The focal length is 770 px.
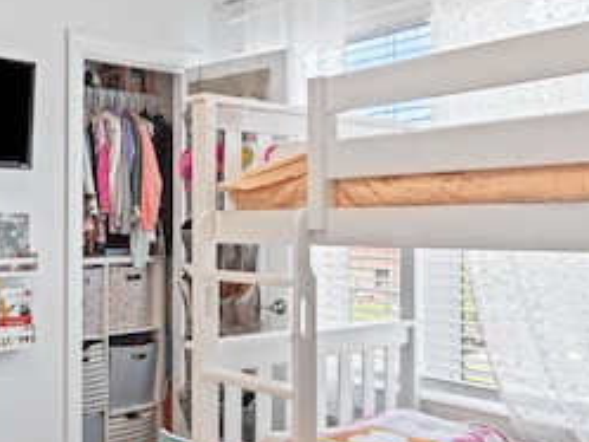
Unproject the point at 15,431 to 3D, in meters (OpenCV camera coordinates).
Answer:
(-1.20, 0.91, 3.17)

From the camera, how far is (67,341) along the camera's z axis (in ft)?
11.1

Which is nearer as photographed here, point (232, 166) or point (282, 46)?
point (232, 166)

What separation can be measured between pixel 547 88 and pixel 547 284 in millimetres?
627

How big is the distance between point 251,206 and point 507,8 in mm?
1234

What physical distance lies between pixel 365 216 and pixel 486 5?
135cm

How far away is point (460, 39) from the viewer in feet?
9.70

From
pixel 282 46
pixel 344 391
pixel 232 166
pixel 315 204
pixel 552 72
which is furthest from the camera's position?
pixel 282 46

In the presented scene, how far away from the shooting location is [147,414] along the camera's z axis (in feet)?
13.1

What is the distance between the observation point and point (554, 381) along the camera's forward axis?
2708 millimetres

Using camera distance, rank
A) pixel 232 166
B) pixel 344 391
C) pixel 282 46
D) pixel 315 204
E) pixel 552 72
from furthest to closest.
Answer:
pixel 282 46 → pixel 344 391 → pixel 232 166 → pixel 315 204 → pixel 552 72

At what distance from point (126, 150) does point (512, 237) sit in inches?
96.3

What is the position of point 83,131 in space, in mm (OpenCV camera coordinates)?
(-990, -426, 3523)

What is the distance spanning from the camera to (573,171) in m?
1.58

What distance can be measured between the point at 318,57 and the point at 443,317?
1229 mm

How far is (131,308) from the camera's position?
3.95m

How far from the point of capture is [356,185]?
194 cm

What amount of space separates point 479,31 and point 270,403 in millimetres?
1550

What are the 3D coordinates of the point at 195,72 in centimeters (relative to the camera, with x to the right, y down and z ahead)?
(-51, -75, 386)

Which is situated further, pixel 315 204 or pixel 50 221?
pixel 50 221

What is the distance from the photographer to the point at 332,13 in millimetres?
3408

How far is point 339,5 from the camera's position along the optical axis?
3.39 meters

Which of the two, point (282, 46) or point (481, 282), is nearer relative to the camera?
point (481, 282)
